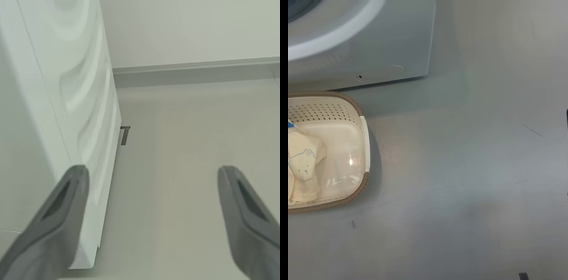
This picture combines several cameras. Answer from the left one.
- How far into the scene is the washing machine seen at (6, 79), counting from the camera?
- It's 283 millimeters away.
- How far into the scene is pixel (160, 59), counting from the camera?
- It's 862 millimeters away.
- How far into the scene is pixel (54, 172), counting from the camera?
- It's 343 millimeters away.
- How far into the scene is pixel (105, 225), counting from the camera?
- It's 537 millimeters away.
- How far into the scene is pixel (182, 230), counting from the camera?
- It's 511 millimeters away.
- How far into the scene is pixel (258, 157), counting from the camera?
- It's 641 millimeters away.
